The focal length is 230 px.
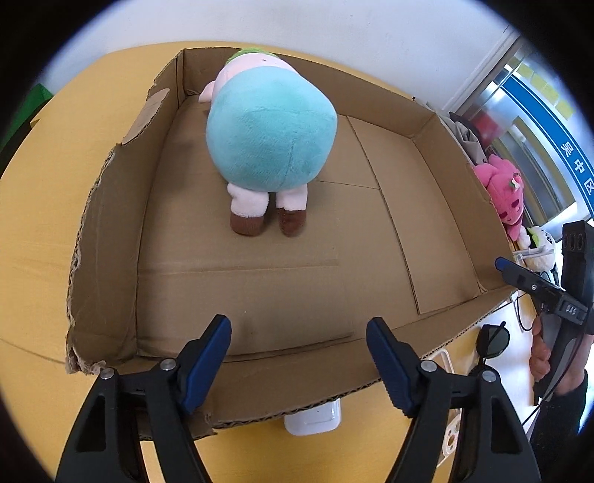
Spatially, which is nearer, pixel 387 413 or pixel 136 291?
pixel 136 291

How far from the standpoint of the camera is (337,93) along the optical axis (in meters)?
0.269

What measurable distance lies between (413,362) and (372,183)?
242 millimetres

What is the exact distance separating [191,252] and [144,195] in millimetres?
67

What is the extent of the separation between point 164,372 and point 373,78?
85.5 centimetres

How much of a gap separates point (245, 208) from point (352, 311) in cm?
12.2

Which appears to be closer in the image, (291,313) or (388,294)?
(291,313)

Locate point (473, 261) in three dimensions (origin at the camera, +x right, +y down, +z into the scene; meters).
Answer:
(0.290, 0.008, 0.296)

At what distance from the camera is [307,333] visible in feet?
0.559

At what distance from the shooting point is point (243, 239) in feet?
0.591

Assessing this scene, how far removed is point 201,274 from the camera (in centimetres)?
16.0

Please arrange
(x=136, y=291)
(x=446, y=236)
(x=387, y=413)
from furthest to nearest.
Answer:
(x=446, y=236) > (x=387, y=413) > (x=136, y=291)

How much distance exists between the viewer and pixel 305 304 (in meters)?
0.178

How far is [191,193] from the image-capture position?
18.0 cm

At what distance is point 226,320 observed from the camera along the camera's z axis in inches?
3.92

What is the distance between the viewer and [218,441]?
0.120 metres

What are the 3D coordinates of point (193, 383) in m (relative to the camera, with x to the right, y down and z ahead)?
(-0.037, 0.045, 0.065)

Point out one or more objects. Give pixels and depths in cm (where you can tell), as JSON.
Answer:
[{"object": "cardboard box", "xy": [111, 223], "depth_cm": 10.4}, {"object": "pink plush", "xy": [506, 193]}]
